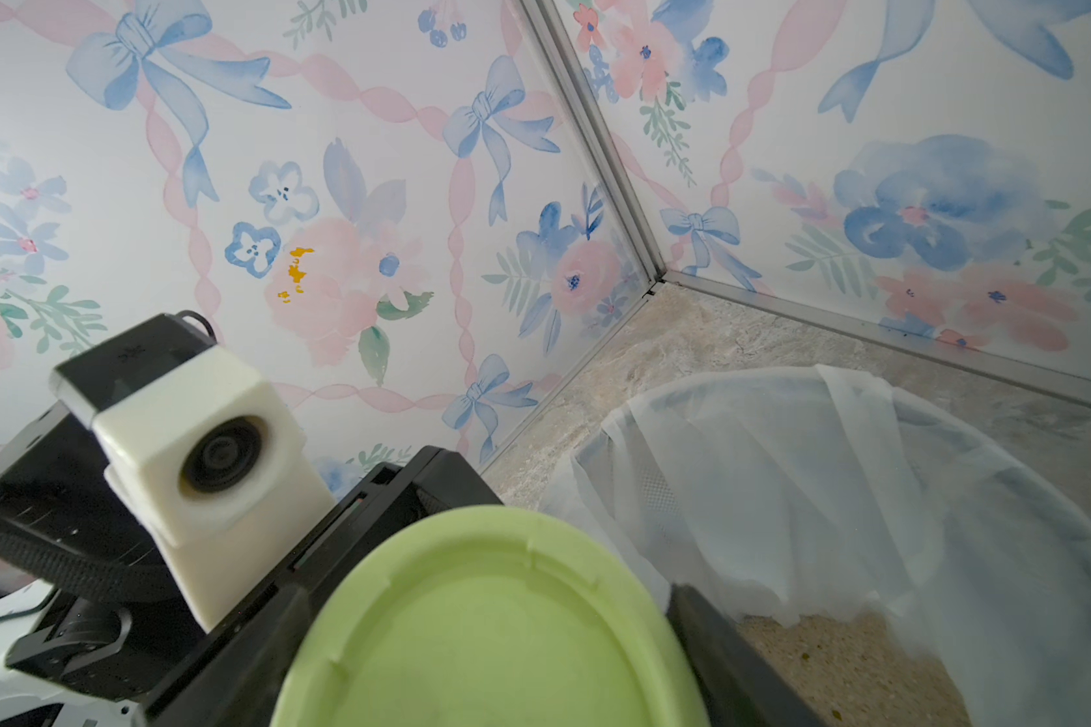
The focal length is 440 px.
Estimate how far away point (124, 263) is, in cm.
49.0
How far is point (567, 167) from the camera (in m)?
0.704
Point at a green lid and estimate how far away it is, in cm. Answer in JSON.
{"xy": [540, 648], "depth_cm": 9.0}
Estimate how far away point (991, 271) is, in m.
0.402
